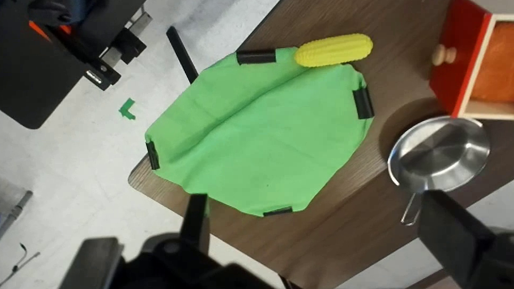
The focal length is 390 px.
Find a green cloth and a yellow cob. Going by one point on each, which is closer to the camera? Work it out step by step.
Green cloth: pixel (256, 136), depth ≈ 57.3 cm
Yellow cob: pixel (339, 49), depth ≈ 47.2 cm
Compare the depths: 47.2 < 57.3
Closer: yellow cob
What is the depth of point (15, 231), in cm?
174.0
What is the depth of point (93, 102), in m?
1.343
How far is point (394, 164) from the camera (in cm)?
58.7
